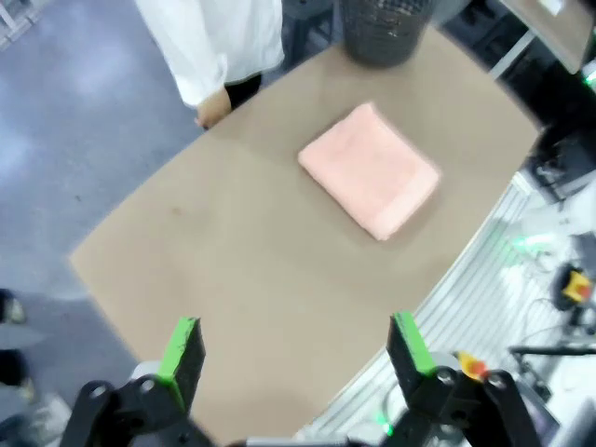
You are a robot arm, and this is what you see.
Depth check: which is nearer the camera, the spot at pixel <74, 180> or the spot at pixel <252, 223>? Tell me briefly.
Answer: It looks like the spot at pixel <252, 223> is nearer.
Depth check: which is nearer the camera, the spot at pixel <10, 322> or the spot at pixel <241, 242>? Tell me briefly.
Answer: It looks like the spot at pixel <241, 242> is nearer.
Depth check: which is nearer the camera, the spot at pixel <82, 92> or the spot at pixel <467, 16>? Tell me briefly.
Answer: It looks like the spot at pixel <82, 92> is nearer.
Length of the straight line joining the spot at pixel <74, 180> and the spot at pixel <252, 223>? Tell me briefly.
Answer: Around 1.43 m.
